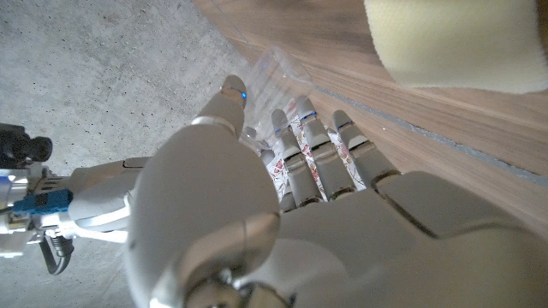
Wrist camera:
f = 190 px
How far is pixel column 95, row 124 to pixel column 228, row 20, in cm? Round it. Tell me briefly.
Close to 53 cm.
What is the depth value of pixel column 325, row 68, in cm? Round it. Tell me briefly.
The depth is 29 cm.
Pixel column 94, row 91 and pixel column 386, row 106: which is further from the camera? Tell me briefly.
Probably pixel column 94, row 91.
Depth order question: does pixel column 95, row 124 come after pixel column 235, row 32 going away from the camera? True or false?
true
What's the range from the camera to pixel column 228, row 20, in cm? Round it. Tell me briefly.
That's 46 cm.
